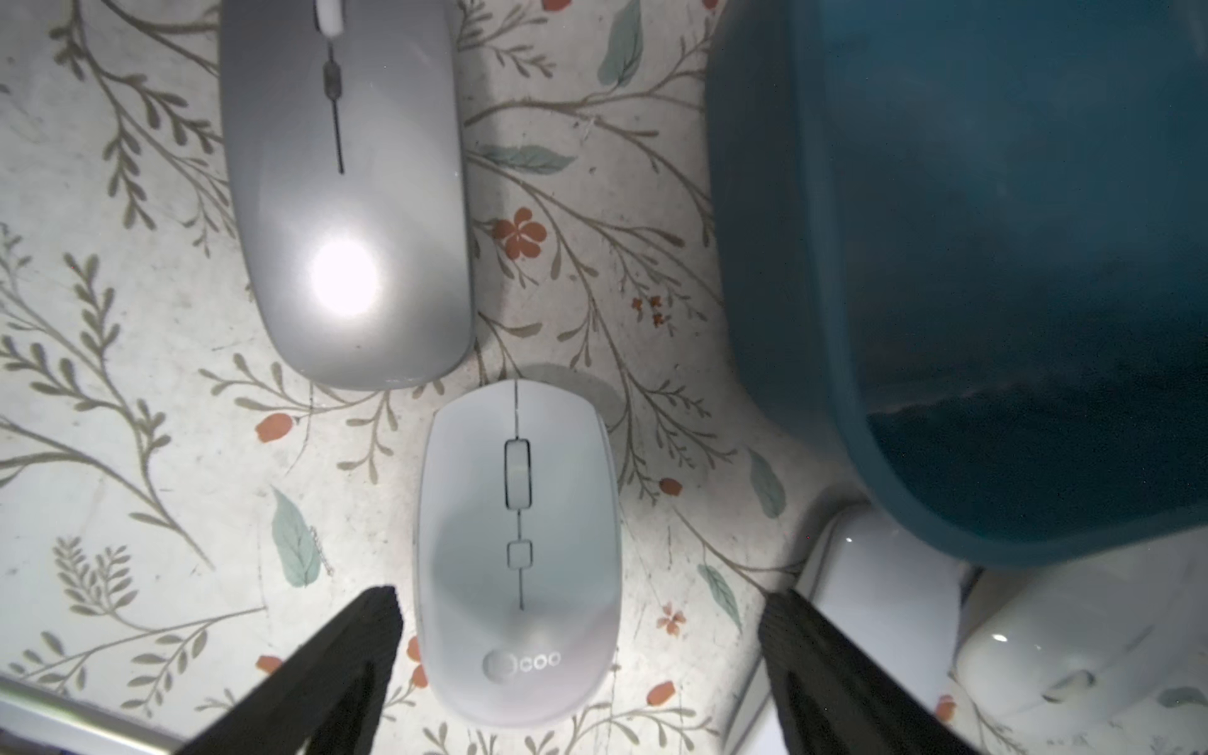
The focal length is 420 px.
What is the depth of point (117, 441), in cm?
11.8
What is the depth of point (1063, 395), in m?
0.15
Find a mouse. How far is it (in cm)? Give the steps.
Position in the image: (518, 530)
Opposite edges: (414, 553), (620, 553)
Span in the image = 620 - 414 = 206 px
Real span ≈ 5.2 cm
Distance from the camera = focal length × real span / span in the image = 420 × 5.2 / 206 = 10.6 cm
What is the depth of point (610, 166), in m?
0.13
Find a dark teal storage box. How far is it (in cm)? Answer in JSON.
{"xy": [958, 155], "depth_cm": 14.6}
